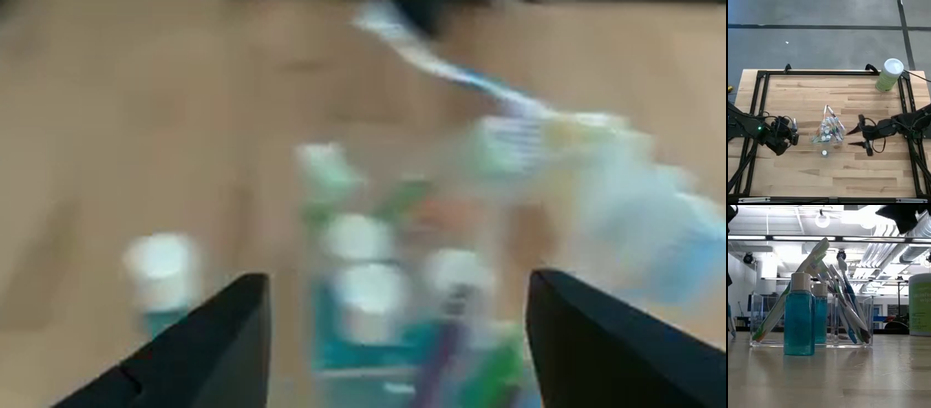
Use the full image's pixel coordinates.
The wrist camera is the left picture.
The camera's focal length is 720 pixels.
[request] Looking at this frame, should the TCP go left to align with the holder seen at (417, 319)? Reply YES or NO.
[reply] NO
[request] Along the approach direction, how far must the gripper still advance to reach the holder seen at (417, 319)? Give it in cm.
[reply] 11.7 centimeters
